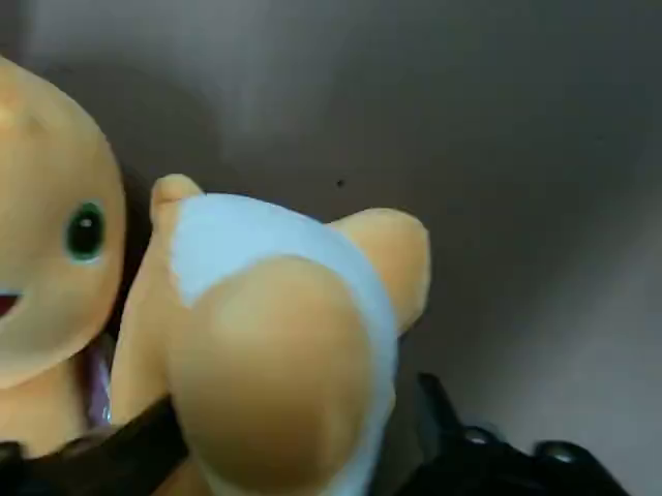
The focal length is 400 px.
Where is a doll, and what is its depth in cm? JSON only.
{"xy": [265, 315], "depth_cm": 11.8}
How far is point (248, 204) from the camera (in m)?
0.164
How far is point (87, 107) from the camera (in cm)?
18.5
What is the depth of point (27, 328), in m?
0.139
